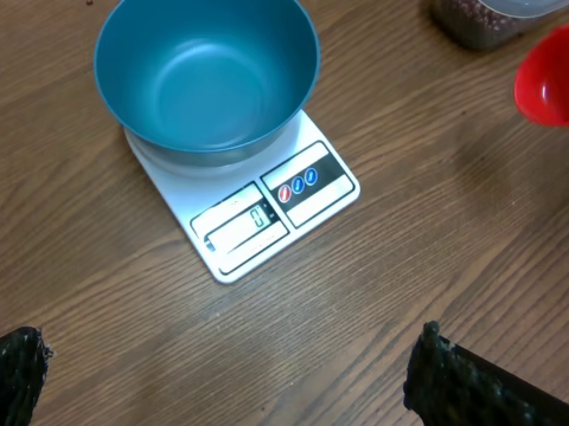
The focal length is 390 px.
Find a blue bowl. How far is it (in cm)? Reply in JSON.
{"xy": [209, 71], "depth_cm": 34.7}
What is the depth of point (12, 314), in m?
0.325
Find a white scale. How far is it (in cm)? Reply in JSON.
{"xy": [267, 213], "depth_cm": 33.0}
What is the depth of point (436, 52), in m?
0.403
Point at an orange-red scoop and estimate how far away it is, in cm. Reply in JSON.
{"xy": [563, 76], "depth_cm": 25.9}
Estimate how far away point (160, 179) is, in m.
0.337
